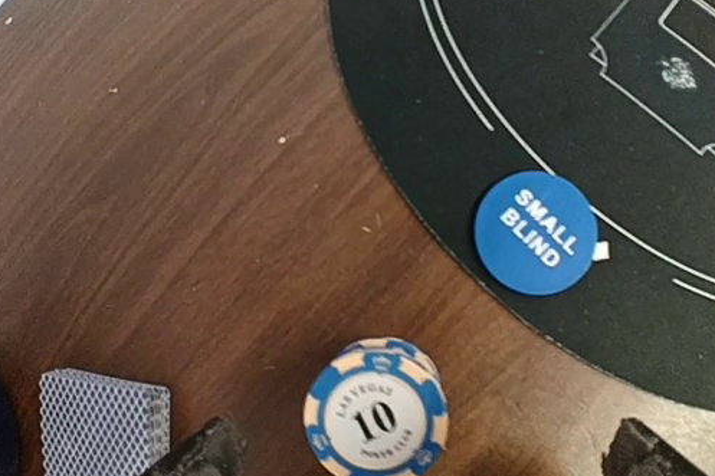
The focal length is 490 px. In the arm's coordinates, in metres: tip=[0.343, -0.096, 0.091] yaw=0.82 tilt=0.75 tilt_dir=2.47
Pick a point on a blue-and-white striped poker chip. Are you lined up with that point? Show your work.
Blue-and-white striped poker chip: pixel (374, 409)
Going straight down, the gripper lands at: (432, 431)
Gap right in the image ≈ -0.015 m
Gap up in the image ≈ 0.006 m
Image right, in the arm's axes = (cos(yaw), sin(yaw)) = (cos(0.82), sin(0.82)) = (0.682, 0.731)
Image up, in the arm's axes = (-sin(yaw), cos(yaw)) = (-0.731, 0.682)
Move = gap right × image right + gap up × image up = -0.015 × (0.682, 0.731) + 0.006 × (-0.731, 0.682) = (-0.015, -0.007) m
New position = tip + move = (0.343, -0.096) + (-0.015, -0.007) = (0.328, -0.103) m
Distance to move = √((-0.015)² + (-0.007)²) = 0.017 m
Lined up (within 0.02 m)? 0.017 < 0.02, so yes
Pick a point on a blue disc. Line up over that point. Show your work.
Blue disc: pixel (535, 230)
Going straight down, the gripper lands at: (432, 431)
Gap right in the image ≈ 0.038 m
Gap up in the image ≈ 0.068 m
Image right, in the arm's axes = (cos(yaw), sin(yaw)) = (cos(0.82), sin(0.82)) = (0.682, 0.731)
Image up, in the arm's axes = (-sin(yaw), cos(yaw)) = (-0.731, 0.682)
Move = gap right × image right + gap up × image up = 0.038 × (0.682, 0.731) + 0.068 × (-0.731, 0.682) = (-0.024, 0.074) m
New position = tip + move = (0.343, -0.096) + (-0.024, 0.074) = (0.319, -0.022) m
Distance to move = √((-0.024)² + 0.074²) = 0.078 m
Lined up before the move (within 0.02 m)? 0.078 ≥ 0.02, so no
